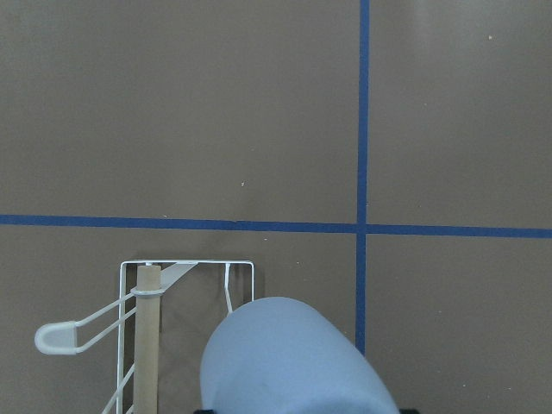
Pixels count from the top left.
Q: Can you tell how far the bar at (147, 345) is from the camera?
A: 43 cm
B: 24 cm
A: B
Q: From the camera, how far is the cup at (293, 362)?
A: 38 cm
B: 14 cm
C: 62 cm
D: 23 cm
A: B
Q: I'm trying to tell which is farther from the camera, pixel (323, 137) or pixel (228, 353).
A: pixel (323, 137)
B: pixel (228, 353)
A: A
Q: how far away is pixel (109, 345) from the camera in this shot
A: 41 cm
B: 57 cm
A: A
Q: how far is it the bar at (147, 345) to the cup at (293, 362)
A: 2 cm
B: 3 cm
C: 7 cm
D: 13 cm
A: D
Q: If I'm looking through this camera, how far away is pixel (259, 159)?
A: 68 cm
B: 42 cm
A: B
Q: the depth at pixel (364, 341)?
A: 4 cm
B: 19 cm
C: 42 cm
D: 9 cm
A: C
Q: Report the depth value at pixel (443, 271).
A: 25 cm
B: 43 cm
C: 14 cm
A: B
